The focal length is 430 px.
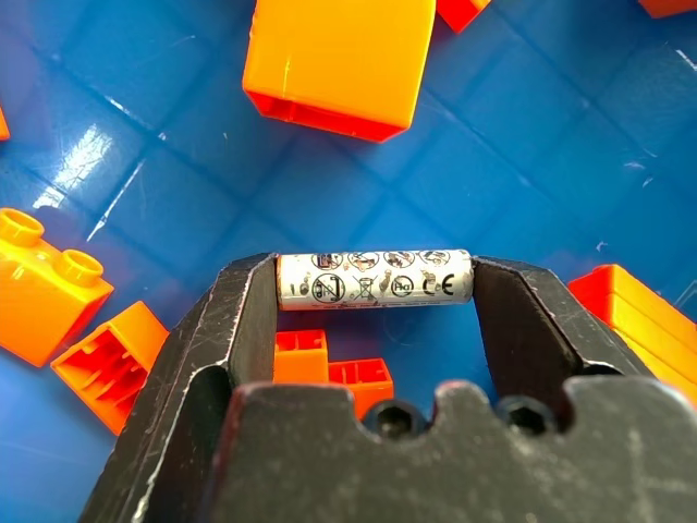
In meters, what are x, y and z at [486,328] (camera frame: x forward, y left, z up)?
(0.102, -0.034, -0.016)

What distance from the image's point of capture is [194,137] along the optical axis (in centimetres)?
10.9

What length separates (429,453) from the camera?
0.171ft

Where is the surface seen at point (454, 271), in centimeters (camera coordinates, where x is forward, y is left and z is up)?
(10.6, -2.8, -0.3)

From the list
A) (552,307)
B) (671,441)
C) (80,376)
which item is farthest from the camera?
(80,376)

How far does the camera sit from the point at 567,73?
0.373ft

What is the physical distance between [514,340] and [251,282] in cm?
5.3

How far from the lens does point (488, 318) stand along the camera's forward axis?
10.1 cm

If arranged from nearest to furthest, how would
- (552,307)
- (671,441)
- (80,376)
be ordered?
1. (671,441)
2. (552,307)
3. (80,376)

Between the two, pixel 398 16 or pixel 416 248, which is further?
pixel 416 248

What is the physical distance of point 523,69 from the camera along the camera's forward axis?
0.367 feet

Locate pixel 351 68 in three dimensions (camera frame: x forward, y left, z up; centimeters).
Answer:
(7.6, -0.1, 3.4)

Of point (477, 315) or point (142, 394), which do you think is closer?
point (142, 394)

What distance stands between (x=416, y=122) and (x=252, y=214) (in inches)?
1.93

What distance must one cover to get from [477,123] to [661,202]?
59 mm

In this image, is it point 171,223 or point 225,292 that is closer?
point 225,292

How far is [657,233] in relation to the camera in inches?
4.80

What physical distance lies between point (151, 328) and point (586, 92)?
0.130m

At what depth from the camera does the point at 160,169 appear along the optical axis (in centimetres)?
10.9

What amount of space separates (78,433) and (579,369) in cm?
12.2

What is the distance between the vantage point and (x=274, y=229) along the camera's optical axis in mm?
112

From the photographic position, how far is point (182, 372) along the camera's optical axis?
6.4 centimetres

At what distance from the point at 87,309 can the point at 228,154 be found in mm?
51
